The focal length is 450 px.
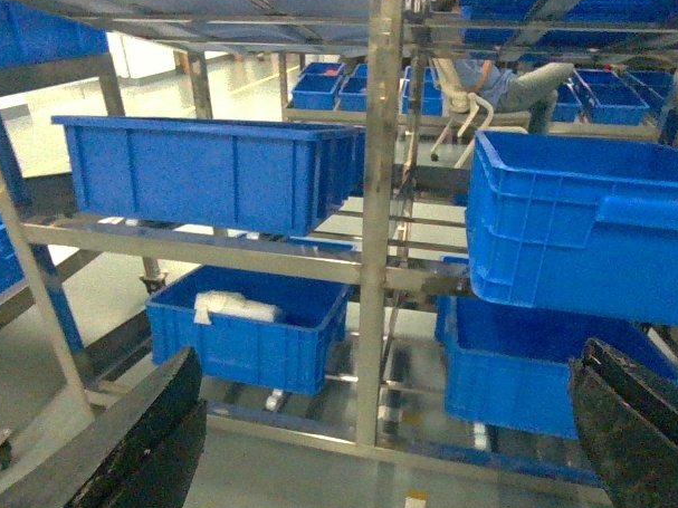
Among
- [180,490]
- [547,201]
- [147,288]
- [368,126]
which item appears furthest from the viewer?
[147,288]

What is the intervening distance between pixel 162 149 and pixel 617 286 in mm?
693

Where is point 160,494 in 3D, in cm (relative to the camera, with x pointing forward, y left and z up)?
(8.1, 3.2, -4.4)

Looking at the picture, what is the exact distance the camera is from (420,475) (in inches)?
43.79

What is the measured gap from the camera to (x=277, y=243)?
2.438 feet

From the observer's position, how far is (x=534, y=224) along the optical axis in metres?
0.488

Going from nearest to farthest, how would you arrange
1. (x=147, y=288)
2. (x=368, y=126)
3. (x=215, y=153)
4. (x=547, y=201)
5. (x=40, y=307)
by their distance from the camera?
1. (x=547, y=201)
2. (x=368, y=126)
3. (x=215, y=153)
4. (x=40, y=307)
5. (x=147, y=288)

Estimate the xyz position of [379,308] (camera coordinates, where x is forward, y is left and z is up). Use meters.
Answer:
(0.725, -0.064, -0.089)

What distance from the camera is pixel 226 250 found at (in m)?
0.732

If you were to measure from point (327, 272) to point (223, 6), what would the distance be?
471mm

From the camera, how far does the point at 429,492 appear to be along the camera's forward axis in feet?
3.514

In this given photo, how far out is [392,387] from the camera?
1312 mm

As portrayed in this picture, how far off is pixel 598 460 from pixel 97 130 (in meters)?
0.865

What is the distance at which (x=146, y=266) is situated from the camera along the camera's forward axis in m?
1.704

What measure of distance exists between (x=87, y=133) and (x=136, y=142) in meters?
0.094

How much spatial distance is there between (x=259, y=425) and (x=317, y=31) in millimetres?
807

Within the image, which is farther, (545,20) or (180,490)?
(545,20)

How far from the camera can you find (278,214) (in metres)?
0.751

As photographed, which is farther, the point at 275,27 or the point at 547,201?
the point at 275,27

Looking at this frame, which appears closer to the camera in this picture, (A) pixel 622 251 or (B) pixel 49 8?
(A) pixel 622 251

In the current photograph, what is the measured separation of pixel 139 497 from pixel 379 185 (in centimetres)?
57.8

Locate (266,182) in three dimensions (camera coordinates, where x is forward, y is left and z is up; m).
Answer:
(0.738, 0.118, 0.116)

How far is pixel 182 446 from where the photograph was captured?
89 millimetres
